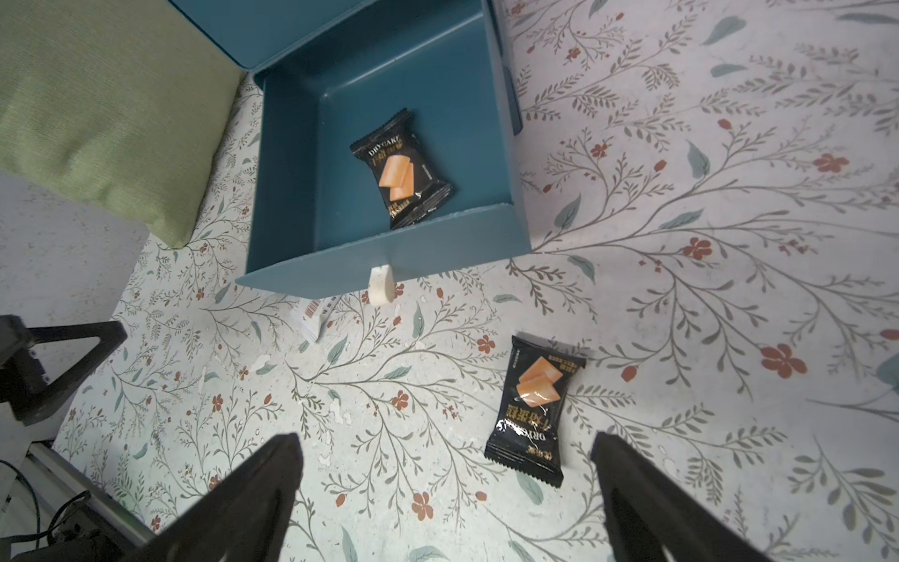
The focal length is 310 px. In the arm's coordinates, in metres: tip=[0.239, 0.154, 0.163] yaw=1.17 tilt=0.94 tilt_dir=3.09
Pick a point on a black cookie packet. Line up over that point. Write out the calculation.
Black cookie packet: at (522, 443)
Going straight down, the gripper lands at: (533, 435)
Error right in the picture ≈ -0.009 m
Error up in the picture ≈ -0.005 m
Picture right, in the arm's axes = (cos(yaw), sin(yaw)) = (cos(1.17), sin(1.17)) = (0.390, 0.921)
Picture up, in the arm's axes = (-sin(yaw), cos(yaw)) = (-0.921, 0.390)
Move = error right × picture right + error up × picture up = -0.009 × (0.390, 0.921) + (-0.005) × (-0.921, 0.390) = (0.001, -0.010) m
New position = tip + move = (0.239, 0.154) + (0.001, -0.010) = (0.240, 0.144) m
Distance to move = √(0.001² + (-0.010)²) = 0.010 m
Already lined up (within 0.02 m)? 0.010 < 0.02, so yes
